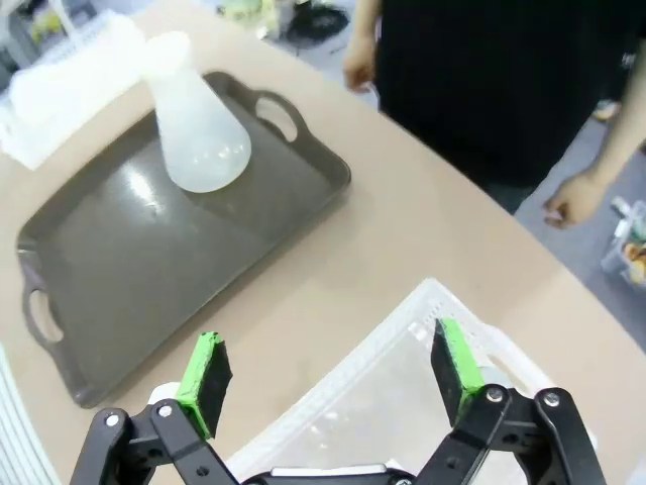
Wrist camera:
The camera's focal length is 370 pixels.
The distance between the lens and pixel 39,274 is 15 inches.
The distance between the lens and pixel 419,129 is 20 inches.
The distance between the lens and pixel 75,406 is 13 inches.
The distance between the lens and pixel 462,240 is 15 inches.
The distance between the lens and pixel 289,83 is 19 inches.
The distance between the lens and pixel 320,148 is 15 inches.
